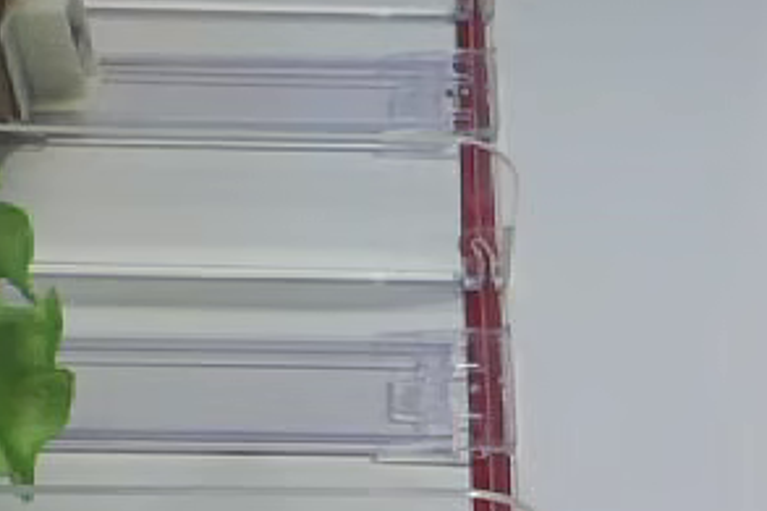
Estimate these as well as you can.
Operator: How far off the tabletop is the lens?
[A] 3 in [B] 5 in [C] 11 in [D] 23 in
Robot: [C]
